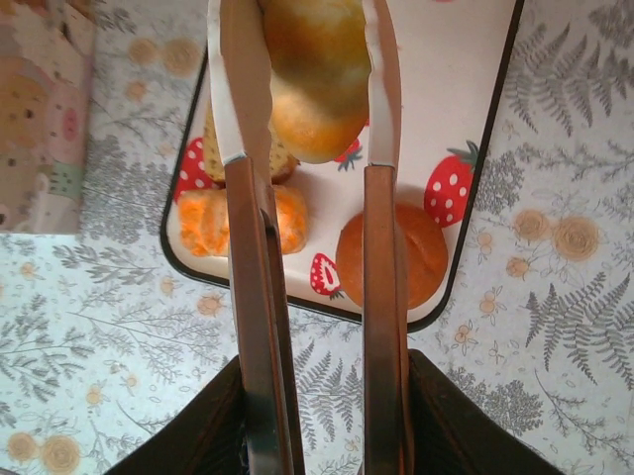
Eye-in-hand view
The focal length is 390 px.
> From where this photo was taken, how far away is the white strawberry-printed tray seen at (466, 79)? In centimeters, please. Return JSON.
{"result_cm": 34.6}
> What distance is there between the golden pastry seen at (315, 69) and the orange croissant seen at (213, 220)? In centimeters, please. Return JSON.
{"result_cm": 20.6}
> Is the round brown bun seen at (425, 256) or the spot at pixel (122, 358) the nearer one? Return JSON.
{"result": "round brown bun seen at (425, 256)"}
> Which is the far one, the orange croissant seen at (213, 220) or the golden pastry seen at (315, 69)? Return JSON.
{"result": "orange croissant"}
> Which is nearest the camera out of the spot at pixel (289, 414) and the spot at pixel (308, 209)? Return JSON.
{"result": "spot at pixel (289, 414)"}
